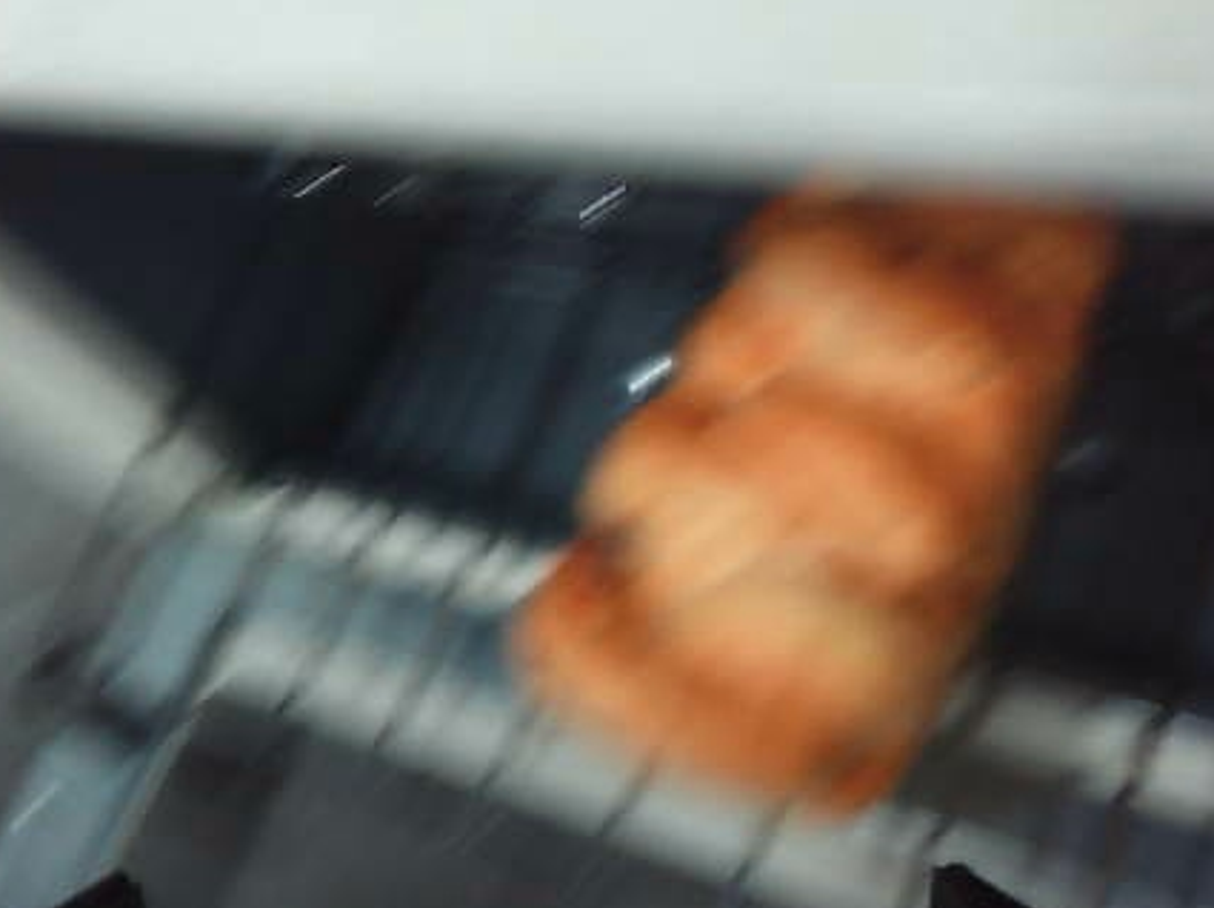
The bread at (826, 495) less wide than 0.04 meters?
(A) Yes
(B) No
B
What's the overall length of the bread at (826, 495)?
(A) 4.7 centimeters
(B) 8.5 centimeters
B
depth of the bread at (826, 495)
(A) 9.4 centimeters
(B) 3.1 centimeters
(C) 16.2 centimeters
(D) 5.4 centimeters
C
